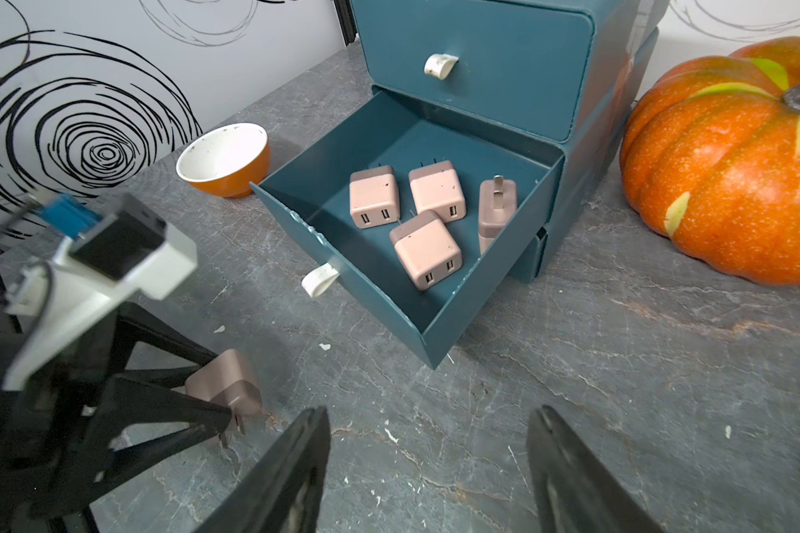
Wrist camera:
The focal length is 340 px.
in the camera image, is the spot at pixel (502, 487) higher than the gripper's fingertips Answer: no
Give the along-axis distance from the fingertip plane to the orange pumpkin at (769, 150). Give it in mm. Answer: 175 millimetres
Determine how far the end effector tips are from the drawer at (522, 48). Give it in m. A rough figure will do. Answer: 0.19 metres
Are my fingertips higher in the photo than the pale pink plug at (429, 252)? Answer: no
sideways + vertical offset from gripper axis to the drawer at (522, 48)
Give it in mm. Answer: right: 54 millimetres, up: 89 millimetres
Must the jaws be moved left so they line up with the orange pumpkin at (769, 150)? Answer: no
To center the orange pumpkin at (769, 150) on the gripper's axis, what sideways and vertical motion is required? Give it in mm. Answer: right: 241 millimetres, up: 30 millimetres
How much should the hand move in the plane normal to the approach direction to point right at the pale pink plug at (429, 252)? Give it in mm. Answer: left: 1 millimetre, down: 34 millimetres
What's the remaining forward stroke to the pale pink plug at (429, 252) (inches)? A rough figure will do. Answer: 6 inches
